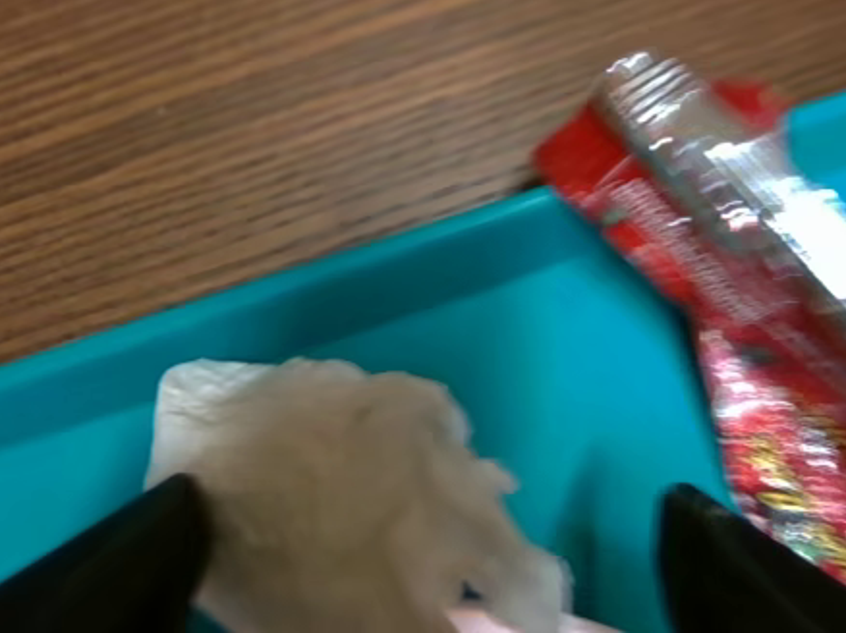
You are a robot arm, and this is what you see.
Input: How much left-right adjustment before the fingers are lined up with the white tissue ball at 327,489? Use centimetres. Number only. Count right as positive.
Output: -1.4
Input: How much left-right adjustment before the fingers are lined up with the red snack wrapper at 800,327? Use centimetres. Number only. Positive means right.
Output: 6.4
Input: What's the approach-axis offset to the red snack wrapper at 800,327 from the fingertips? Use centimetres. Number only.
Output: 2.2
